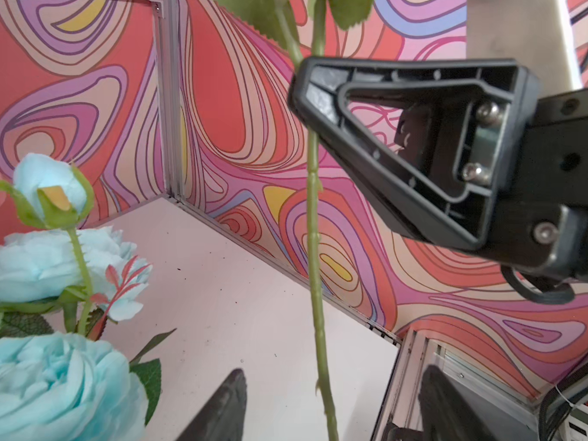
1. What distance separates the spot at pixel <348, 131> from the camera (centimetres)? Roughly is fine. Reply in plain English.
Close to 9 cm.
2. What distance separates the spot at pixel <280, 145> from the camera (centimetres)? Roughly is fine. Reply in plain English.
Close to 63 cm.
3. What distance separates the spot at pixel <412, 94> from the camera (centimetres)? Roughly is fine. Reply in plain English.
Close to 10 cm.
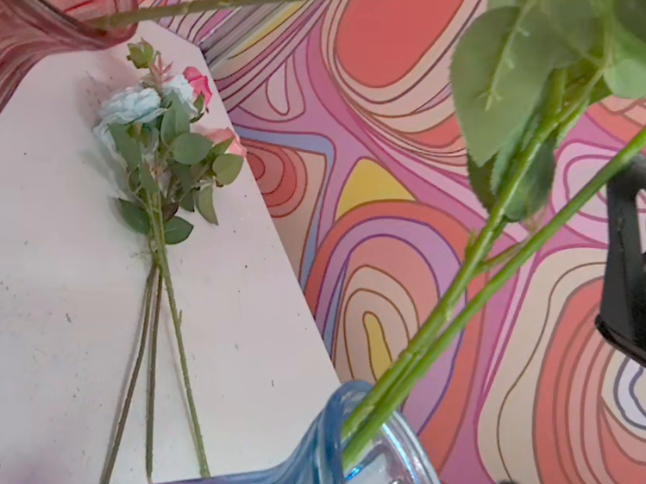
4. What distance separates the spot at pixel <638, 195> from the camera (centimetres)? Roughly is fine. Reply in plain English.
Close to 28 cm.
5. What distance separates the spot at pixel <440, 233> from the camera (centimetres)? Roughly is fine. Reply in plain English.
Close to 80 cm.
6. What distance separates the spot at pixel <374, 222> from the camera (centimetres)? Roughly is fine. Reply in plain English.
Close to 83 cm.
